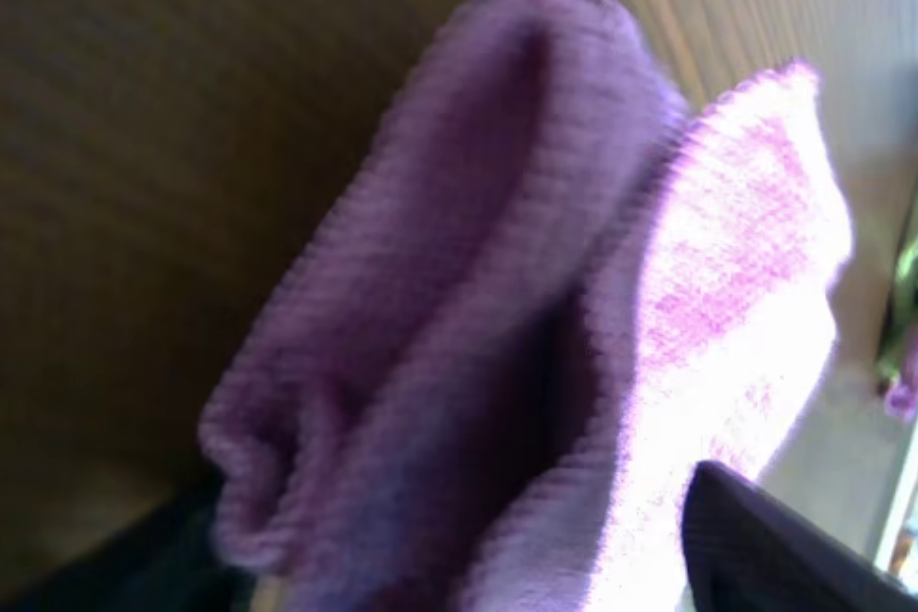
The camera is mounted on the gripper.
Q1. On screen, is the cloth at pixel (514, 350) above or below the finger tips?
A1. Above.

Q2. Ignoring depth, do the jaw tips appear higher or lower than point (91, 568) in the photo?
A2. Higher.

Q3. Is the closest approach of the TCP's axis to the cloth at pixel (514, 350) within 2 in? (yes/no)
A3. Yes.

